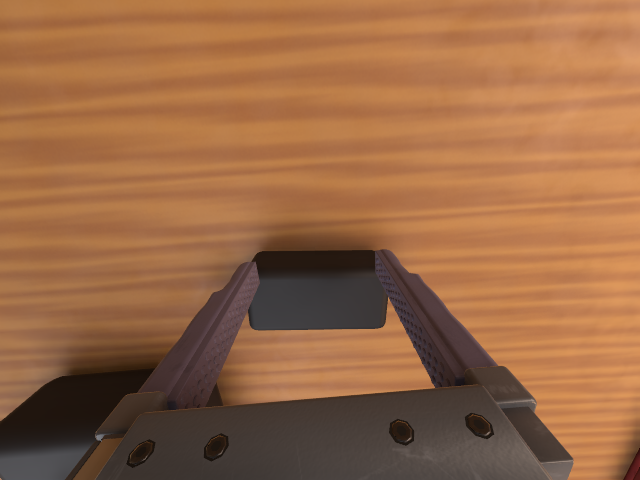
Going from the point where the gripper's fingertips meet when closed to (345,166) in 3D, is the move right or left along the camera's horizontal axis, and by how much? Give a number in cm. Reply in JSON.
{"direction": "right", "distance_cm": 2.5}

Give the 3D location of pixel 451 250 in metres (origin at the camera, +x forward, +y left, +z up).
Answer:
(0.239, -0.130, -0.010)

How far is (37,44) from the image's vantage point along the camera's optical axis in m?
0.180

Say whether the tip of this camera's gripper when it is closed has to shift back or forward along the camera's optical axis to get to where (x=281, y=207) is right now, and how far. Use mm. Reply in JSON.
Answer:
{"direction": "forward", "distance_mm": 55}

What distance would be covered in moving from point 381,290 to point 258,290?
99 millimetres

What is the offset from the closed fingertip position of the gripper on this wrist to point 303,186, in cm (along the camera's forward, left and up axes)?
(4.9, 1.2, 6.6)

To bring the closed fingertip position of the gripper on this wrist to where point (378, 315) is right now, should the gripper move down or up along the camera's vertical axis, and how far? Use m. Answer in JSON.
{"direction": "down", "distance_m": 0.045}

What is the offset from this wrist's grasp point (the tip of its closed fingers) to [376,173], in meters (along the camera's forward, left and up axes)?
(0.047, -0.052, 0.077)

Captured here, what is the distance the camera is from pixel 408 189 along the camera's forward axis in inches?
8.62

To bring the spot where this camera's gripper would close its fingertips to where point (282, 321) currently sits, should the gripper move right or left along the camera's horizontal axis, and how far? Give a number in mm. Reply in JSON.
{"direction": "left", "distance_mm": 29}

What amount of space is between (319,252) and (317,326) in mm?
65

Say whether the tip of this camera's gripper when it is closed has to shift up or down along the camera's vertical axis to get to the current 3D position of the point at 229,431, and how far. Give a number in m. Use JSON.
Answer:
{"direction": "down", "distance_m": 0.022}

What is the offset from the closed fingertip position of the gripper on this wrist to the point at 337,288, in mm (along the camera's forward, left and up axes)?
(27, -17, -20)

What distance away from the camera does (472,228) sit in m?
0.232

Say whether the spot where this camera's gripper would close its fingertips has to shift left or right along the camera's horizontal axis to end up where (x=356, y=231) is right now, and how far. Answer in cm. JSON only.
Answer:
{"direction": "right", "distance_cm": 3.7}

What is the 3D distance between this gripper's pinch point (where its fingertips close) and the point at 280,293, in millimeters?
47

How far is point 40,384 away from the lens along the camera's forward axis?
0.286 meters

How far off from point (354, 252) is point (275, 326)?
0.312 ft

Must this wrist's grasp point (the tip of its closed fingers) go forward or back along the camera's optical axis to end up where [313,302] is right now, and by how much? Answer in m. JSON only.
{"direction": "forward", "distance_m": 0.031}

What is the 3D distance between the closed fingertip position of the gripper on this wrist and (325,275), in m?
0.027
